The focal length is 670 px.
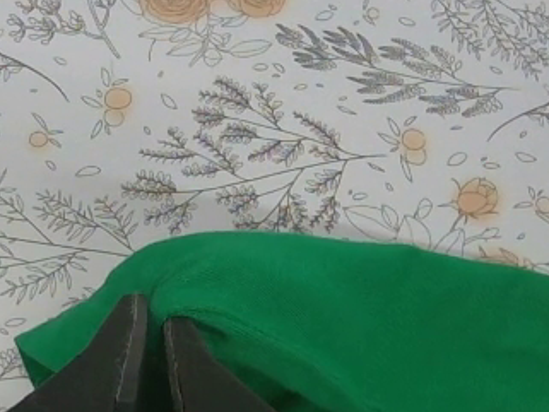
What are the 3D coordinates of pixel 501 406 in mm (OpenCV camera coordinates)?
(86, 77, 270)

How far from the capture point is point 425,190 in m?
0.32

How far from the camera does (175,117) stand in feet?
1.03

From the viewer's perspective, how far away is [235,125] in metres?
0.32

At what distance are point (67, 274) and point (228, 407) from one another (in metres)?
0.22

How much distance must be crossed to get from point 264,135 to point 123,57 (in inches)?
3.08

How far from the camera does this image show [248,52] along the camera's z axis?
329 mm

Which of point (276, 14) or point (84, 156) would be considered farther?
point (276, 14)

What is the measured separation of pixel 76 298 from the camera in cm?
28.5

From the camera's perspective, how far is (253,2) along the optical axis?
33.8 cm

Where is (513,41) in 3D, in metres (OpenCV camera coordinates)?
(0.112, -0.078, 0.346)

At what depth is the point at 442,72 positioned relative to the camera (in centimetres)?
33.7

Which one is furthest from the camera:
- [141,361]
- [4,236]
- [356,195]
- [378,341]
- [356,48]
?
[356,48]

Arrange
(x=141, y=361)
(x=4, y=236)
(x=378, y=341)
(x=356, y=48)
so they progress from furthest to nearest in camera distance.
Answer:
(x=356, y=48), (x=4, y=236), (x=378, y=341), (x=141, y=361)

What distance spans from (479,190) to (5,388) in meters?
0.23

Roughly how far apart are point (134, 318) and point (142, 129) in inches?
7.78

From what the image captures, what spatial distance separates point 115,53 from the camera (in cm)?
32.1

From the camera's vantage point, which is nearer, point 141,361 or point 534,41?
point 141,361

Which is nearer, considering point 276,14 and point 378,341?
point 378,341

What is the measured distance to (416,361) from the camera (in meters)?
0.27

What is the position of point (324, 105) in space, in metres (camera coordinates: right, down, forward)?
(0.022, -0.047, 0.325)

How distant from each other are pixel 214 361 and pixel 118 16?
0.860 ft

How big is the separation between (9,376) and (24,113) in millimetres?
123
